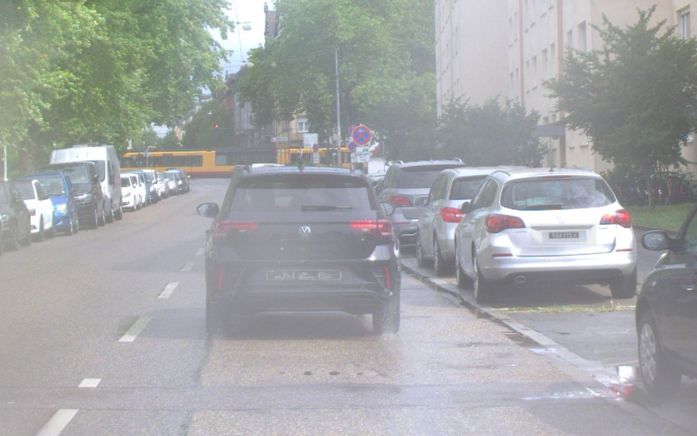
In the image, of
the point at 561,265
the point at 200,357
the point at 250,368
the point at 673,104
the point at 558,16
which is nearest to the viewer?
the point at 250,368

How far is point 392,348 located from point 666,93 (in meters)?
30.2

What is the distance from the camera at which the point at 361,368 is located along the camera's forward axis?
14700 millimetres

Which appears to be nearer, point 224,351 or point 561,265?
point 224,351

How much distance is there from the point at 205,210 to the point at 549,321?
5.56 meters

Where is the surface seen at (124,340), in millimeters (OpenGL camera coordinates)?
(-1971, -1066, -16255)

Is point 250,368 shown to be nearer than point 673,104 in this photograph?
Yes

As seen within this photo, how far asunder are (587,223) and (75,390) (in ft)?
27.7

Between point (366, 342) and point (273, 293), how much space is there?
92 centimetres

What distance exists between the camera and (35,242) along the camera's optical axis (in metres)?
37.1

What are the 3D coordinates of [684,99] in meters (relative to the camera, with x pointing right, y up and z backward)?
(8.11, 2.84, -44.59)

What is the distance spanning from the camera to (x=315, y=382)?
13.5 meters

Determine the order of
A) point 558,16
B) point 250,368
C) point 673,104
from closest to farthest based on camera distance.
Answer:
point 250,368 < point 673,104 < point 558,16

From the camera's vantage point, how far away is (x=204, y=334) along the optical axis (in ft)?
51.5

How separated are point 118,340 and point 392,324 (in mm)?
2344

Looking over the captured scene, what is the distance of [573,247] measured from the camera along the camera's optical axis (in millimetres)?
19878

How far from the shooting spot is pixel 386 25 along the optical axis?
5494 centimetres

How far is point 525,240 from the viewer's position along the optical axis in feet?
65.3

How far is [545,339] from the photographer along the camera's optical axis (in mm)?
16535

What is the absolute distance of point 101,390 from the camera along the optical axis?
42.0 feet

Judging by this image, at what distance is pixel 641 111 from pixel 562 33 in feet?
99.1

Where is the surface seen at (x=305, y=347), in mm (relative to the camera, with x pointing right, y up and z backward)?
(-366, -1095, -15753)

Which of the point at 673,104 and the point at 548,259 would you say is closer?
the point at 548,259
